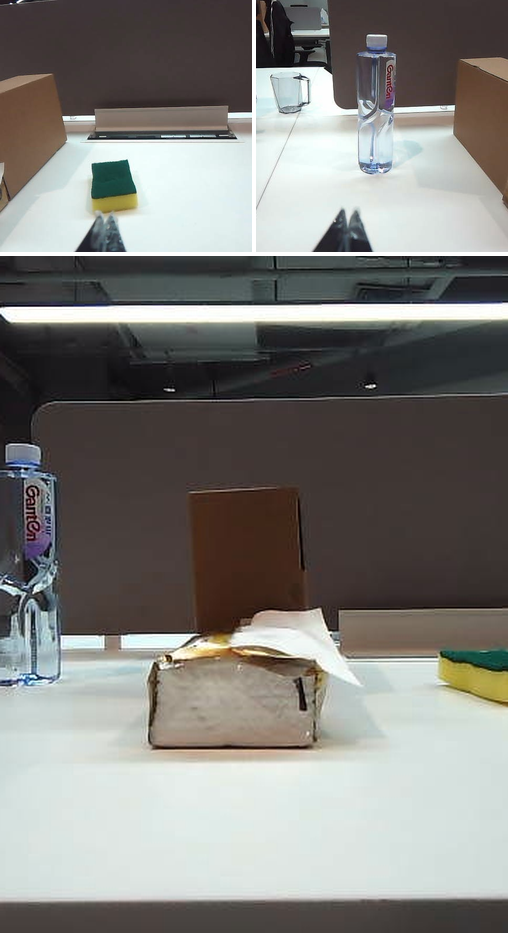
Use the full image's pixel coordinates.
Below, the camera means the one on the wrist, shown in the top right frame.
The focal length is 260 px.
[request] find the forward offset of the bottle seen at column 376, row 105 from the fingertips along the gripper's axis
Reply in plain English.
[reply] 311 millimeters along the approach axis.
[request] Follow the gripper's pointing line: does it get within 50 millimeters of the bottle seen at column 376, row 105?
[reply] no
